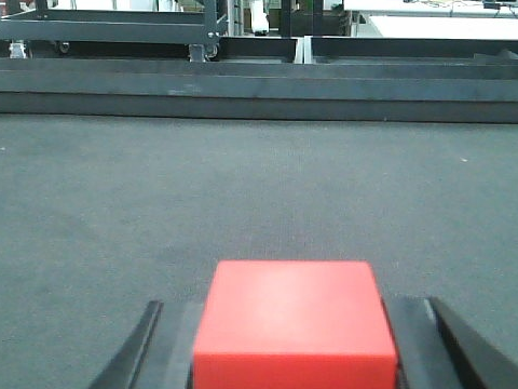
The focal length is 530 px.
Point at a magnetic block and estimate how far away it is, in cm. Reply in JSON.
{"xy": [294, 364], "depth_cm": 8.7}
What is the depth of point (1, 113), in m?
0.963
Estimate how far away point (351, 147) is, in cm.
85.0
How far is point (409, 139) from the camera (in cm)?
88.2
